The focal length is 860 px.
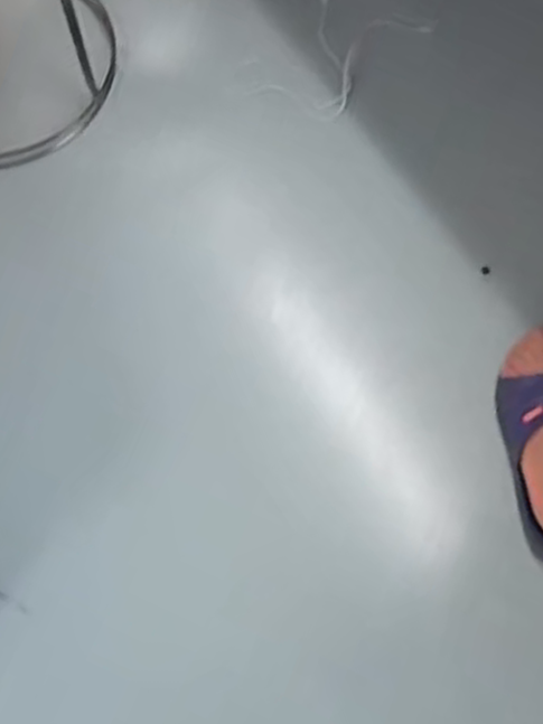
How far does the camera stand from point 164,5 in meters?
1.33

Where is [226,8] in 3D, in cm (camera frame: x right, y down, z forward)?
(-7.2, -56.7, 131.8)

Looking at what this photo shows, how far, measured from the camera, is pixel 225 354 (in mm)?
1237

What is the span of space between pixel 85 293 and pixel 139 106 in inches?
11.13

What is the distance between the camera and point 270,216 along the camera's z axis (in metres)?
1.25

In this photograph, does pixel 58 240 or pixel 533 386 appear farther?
pixel 58 240

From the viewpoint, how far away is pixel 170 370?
3.985 feet

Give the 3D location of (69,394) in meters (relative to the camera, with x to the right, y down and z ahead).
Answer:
(-0.278, 0.043, 1.174)

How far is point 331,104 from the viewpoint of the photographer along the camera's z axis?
1.21 metres

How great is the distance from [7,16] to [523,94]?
80.3 centimetres

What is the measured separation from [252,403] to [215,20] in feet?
1.95

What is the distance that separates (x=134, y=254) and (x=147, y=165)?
132mm

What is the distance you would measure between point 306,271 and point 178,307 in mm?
194

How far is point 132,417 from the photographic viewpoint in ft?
3.90

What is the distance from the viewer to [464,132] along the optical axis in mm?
1235

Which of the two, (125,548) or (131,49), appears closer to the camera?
(125,548)

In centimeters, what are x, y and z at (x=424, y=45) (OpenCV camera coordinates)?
(23.1, -47.7, 125.8)

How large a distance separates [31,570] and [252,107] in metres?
0.69

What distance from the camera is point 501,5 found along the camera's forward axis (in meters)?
1.28

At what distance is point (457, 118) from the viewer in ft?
4.08

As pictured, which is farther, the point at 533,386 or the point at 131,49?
the point at 131,49
